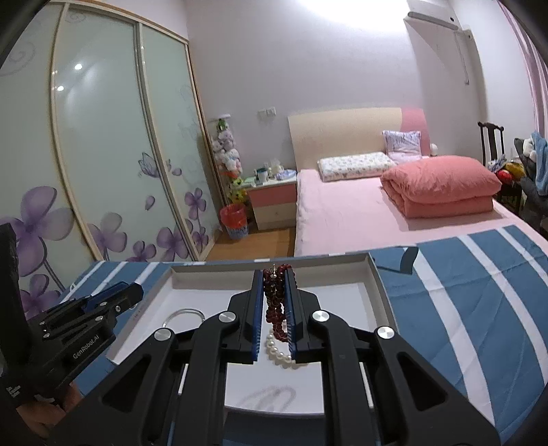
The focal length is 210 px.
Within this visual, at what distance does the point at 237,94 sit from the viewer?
6.108ft

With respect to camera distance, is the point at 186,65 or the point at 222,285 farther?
the point at 186,65

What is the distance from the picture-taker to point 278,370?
17.8cm

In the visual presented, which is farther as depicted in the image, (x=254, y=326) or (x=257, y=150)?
(x=257, y=150)

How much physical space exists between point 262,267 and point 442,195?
39.12 inches

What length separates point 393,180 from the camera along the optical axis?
44.47 inches

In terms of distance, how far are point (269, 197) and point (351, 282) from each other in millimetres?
1703

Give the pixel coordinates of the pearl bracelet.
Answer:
(274,350)

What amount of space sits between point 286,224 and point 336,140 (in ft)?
3.128

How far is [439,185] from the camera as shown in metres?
0.795

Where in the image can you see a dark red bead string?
(274, 298)

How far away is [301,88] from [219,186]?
1369 mm

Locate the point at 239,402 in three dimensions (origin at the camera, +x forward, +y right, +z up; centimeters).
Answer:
(14.7, -3.3, -17.4)

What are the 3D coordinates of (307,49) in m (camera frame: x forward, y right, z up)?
(1.559, 0.335, 1.719)

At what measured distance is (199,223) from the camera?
1834 millimetres

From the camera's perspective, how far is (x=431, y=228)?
0.818 meters

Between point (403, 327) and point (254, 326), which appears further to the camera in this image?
point (403, 327)

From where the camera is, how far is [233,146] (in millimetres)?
1965

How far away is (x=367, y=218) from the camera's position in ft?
3.388
